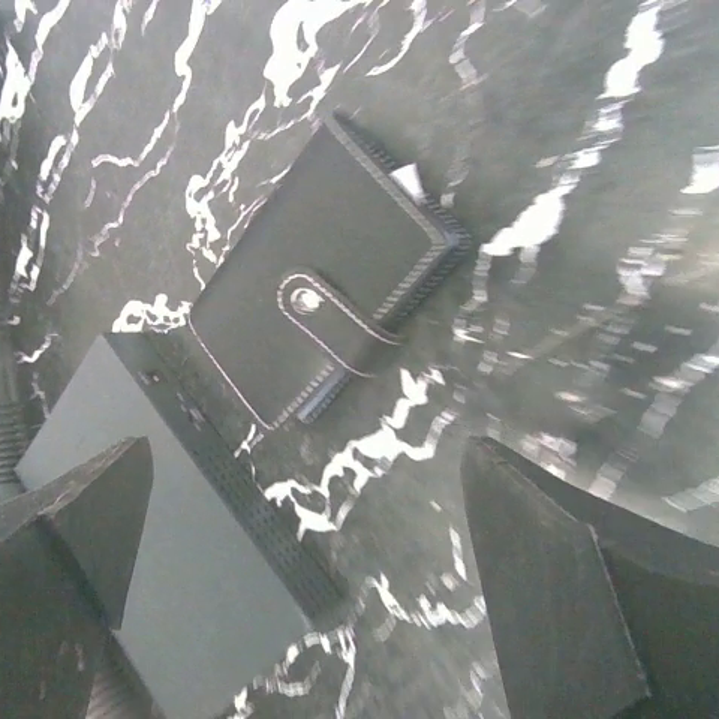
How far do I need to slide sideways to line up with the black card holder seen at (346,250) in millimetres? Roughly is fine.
15mm right.
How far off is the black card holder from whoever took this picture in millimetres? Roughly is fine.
Around 231mm.
